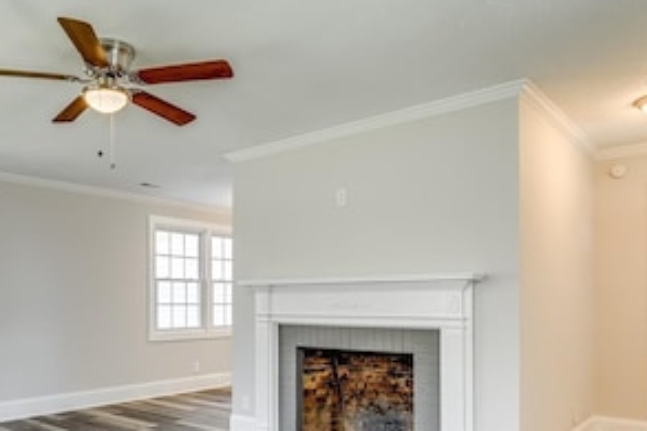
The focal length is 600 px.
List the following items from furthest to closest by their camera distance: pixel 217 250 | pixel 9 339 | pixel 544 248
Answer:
pixel 217 250, pixel 9 339, pixel 544 248

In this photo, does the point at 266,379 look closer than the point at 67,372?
Yes

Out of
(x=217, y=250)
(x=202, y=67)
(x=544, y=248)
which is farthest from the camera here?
(x=217, y=250)

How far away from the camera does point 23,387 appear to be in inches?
218

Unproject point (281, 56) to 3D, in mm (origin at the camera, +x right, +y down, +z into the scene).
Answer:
(-264, -845, 3453)

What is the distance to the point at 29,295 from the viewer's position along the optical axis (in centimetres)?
576

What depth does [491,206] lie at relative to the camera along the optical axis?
4.17 metres

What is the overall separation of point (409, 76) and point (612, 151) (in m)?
2.76

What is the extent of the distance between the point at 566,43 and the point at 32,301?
5054 millimetres

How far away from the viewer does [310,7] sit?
296cm

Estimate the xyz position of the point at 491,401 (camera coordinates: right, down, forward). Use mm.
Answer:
(1021, 1192, 3991)

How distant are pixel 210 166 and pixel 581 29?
340 centimetres

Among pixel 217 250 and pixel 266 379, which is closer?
pixel 266 379

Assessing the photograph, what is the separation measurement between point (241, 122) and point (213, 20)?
1592mm

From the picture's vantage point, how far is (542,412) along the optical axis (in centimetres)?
428

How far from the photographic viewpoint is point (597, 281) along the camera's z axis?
5.78 metres

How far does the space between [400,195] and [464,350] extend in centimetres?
116

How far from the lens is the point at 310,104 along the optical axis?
4.27 meters

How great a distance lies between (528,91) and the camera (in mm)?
4201

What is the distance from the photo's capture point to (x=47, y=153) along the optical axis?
5055 millimetres

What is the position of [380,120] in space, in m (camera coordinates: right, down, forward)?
(0.35, -0.65, 4.62)

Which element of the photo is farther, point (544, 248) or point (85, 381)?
point (85, 381)

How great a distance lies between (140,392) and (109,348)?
0.70 meters
